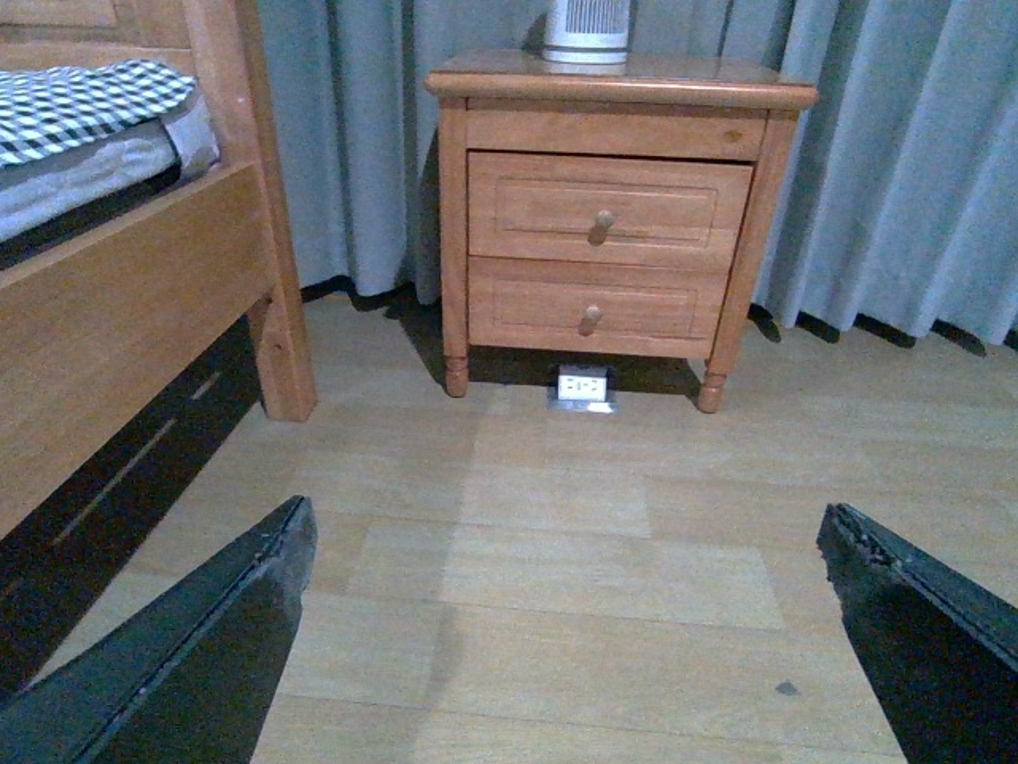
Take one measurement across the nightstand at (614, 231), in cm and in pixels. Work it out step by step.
Actual size ≈ 44.4 cm
Endpoints: (442, 225), (766, 237)
Apparent size = sqrt((766 - 442)^2 + (237 - 225)^2) = 324 px
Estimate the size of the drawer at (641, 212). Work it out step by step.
Actual size ≈ 36.7 cm
Endpoints: (470, 201), (740, 219)
Apparent size = sqrt((740 - 470)^2 + (219 - 201)^2) = 271 px
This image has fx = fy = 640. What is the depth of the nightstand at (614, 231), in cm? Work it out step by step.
Depth = focal length * actual size / apparent size = 640 * 44.4 / 324 = 87.7 cm
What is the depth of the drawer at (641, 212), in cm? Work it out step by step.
Depth = focal length * actual size / apparent size = 640 * 36.7 / 271 = 86.7 cm
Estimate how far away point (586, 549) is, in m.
0.789
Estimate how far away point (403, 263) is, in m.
1.250
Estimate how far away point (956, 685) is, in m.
0.075
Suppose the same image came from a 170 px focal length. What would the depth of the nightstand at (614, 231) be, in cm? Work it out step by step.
Depth = focal length * actual size / apparent size = 170 * 44.4 / 324 = 23.3 cm
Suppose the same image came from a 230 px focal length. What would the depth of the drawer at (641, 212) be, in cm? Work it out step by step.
Depth = focal length * actual size / apparent size = 230 * 36.7 / 271 = 31.1 cm
